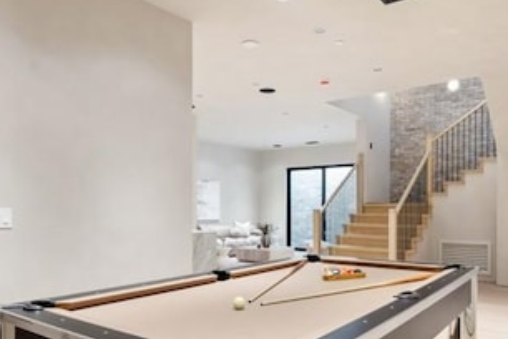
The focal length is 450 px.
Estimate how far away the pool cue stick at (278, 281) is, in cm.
277.7
